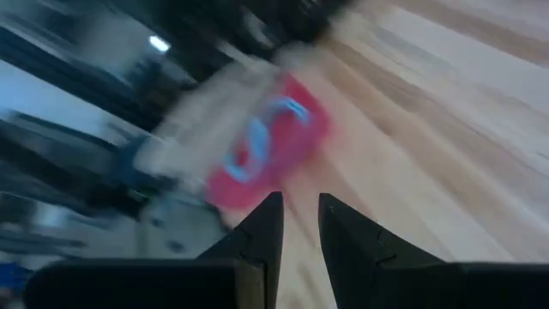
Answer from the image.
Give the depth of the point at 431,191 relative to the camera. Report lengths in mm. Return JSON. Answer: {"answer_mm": 343}
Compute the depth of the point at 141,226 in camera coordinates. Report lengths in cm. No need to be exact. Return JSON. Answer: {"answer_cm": 233}
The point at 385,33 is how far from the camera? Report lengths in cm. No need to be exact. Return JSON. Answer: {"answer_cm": 49}
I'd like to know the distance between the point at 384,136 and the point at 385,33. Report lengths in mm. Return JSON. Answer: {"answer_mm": 203}
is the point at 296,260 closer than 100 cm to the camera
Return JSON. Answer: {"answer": true}
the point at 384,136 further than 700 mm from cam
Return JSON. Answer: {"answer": false}
